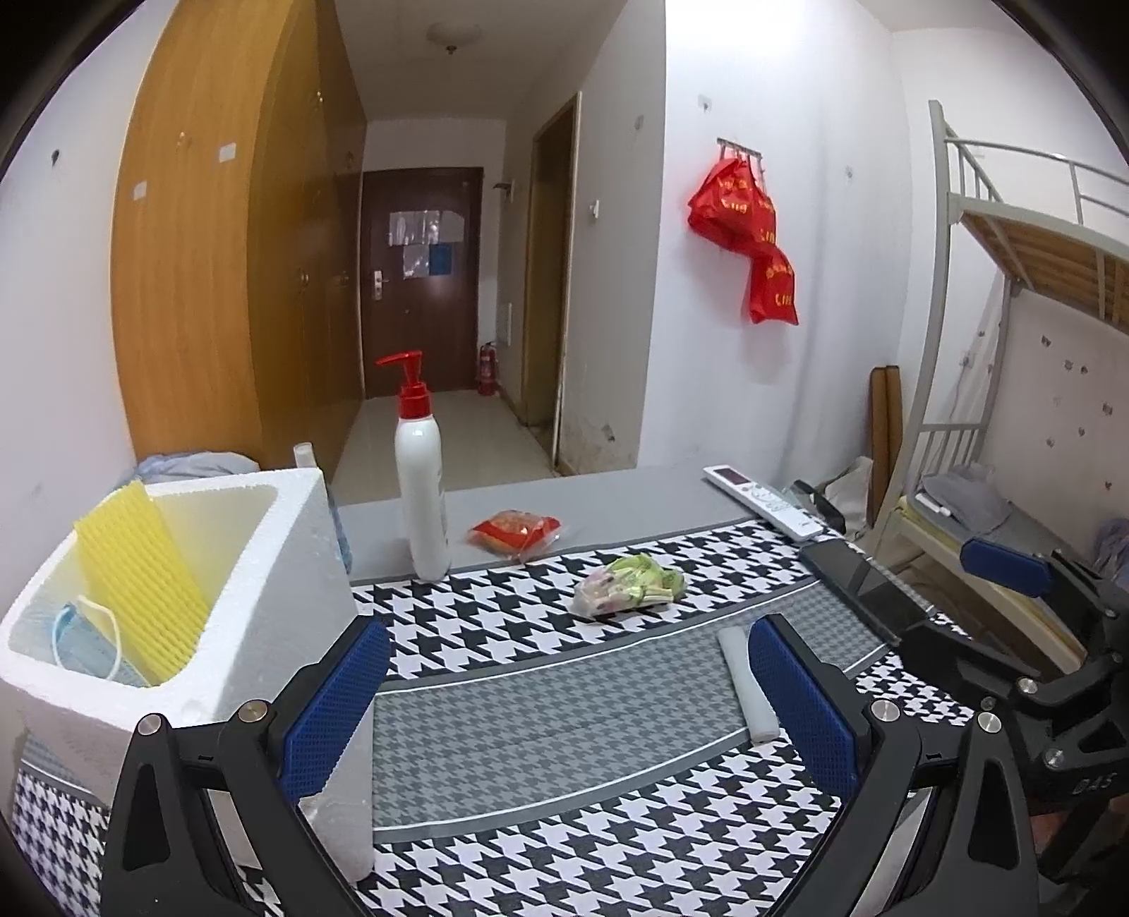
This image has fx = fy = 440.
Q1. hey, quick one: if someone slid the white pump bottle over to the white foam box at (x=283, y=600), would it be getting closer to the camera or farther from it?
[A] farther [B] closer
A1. B

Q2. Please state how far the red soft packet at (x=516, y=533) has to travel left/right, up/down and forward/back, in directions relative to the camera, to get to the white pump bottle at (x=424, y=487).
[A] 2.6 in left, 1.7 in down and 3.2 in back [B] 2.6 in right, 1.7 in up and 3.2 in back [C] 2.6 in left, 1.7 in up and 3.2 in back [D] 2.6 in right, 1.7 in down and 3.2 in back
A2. C

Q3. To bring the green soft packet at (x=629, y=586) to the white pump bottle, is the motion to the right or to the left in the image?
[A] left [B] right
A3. A

